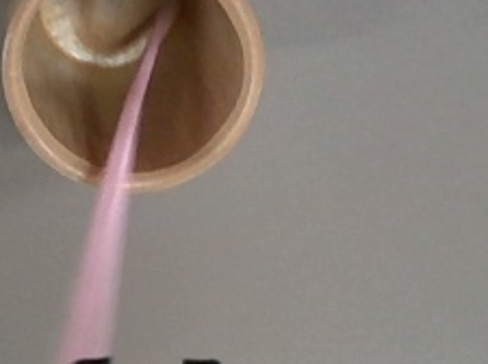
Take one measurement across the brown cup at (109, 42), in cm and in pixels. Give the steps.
True span: about 8.6 cm
Edges: (6, 27), (264, 65)
Span in pixels = sqrt((264 - 6)^2 + (65 - 27)^2) = 261 px
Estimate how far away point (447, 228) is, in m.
0.444
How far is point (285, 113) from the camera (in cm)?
40.6
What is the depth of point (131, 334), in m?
0.435
